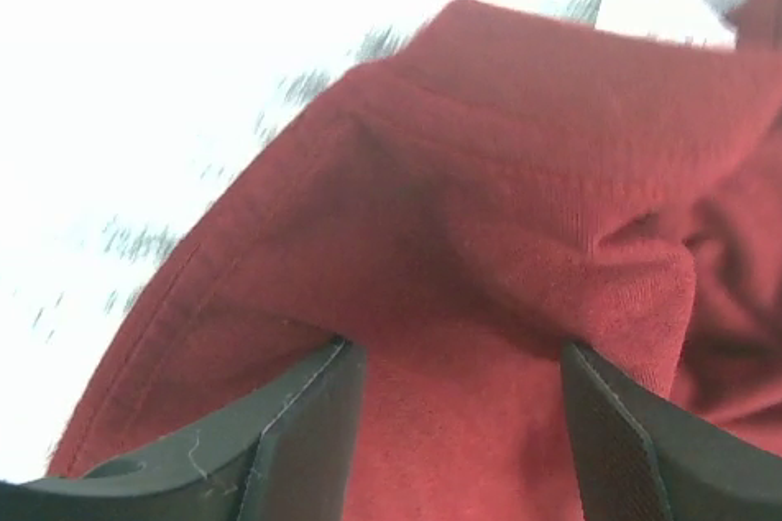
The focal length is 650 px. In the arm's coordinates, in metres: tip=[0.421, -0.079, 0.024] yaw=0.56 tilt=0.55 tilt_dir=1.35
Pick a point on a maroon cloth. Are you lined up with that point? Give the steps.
Maroon cloth: pixel (574, 201)
Where the gripper would land: (448, 339)
Offset right in the picture ≈ 0.023 m
Offset up in the picture ≈ 0.036 m
Picture right, in the arm's axes = (cos(yaw), sin(yaw)) = (cos(0.56), sin(0.56)) = (0.847, 0.531)
Picture up, in the arm's axes = (-sin(yaw), cos(yaw)) = (-0.531, 0.847)
Move = offset right * picture right + offset up * picture up = 0.023 * (0.847, 0.531) + 0.036 * (-0.531, 0.847) = (0.000, 0.043) m
Goal = tip + move = (0.421, -0.079) + (0.000, 0.043) = (0.421, -0.036) m
Length of the move = sqrt(0.000^2 + 0.043^2) = 0.043 m
Lined up (within 0.02 m)? 0.043 >= 0.02, so no
